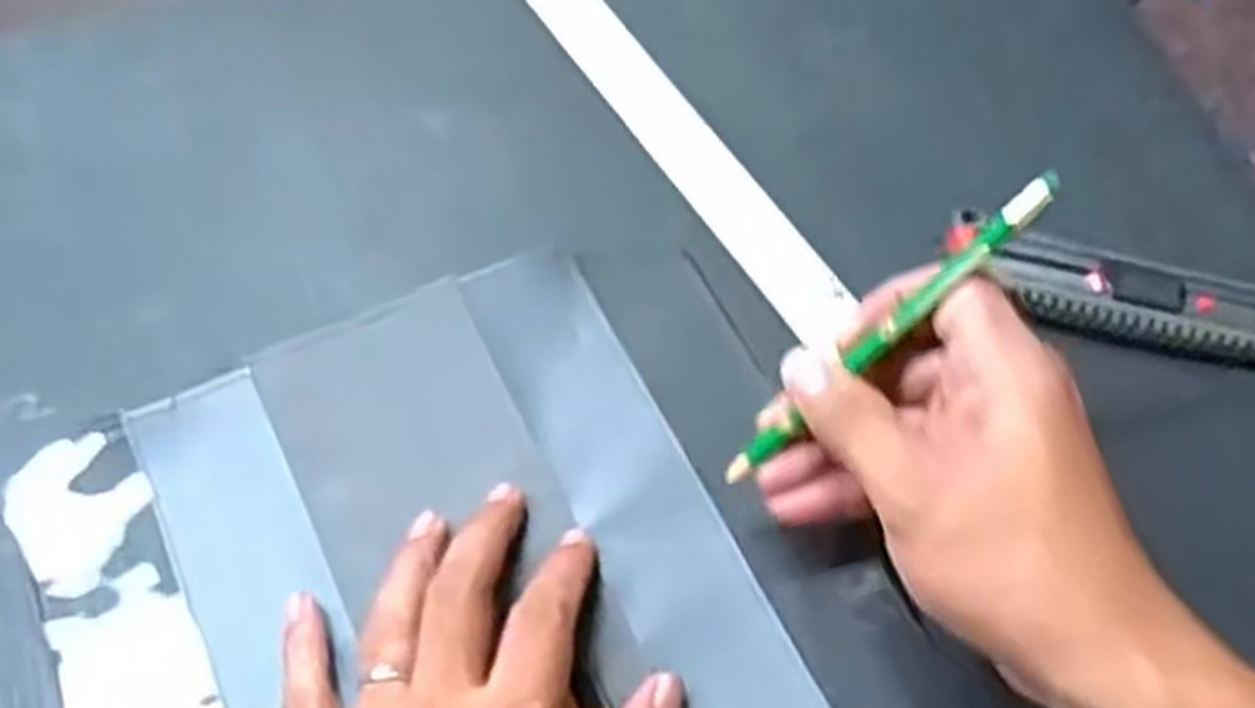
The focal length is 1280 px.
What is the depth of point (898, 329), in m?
0.400
